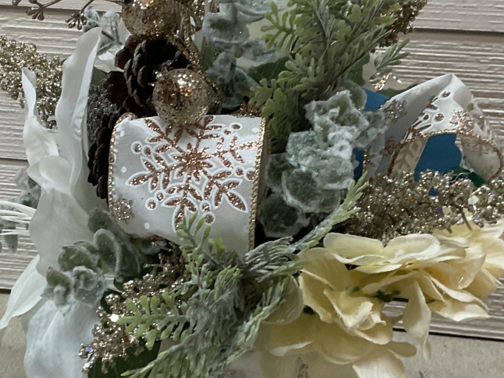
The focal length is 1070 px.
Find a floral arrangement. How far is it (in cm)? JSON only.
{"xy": [246, 178], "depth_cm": 43.2}
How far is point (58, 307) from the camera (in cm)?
47.3
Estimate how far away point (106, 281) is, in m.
0.476
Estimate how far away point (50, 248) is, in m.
0.478
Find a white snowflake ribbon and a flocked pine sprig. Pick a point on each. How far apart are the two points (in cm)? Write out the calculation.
White snowflake ribbon: pixel (188, 175), depth ≈ 43.8 cm
Flocked pine sprig: pixel (194, 326), depth ≈ 43.1 cm
Gap across the image ≈ 6.1 cm
Depth gap = 43.8 - 43.1 = 0.7 cm
Straight-line distance = sqrt(gap across the image^2 + depth gap^2) = sqrt(6.1^2 + 0.7^2) = 6.1 cm
